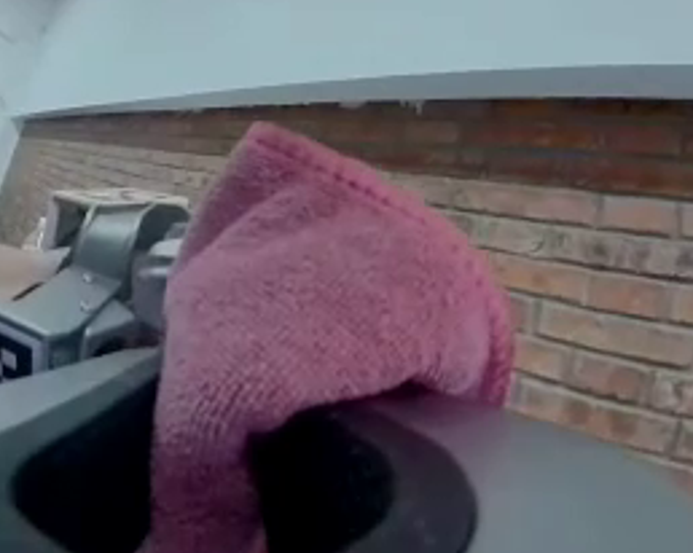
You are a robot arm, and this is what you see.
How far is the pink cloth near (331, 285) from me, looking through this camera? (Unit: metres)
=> 0.08 m
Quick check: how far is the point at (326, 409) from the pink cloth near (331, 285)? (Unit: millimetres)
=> 23 mm
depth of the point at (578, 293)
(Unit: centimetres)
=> 62 cm
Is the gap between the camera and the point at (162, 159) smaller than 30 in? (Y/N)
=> N
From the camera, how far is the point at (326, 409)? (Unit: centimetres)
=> 8 cm
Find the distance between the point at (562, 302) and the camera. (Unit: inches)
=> 25 in
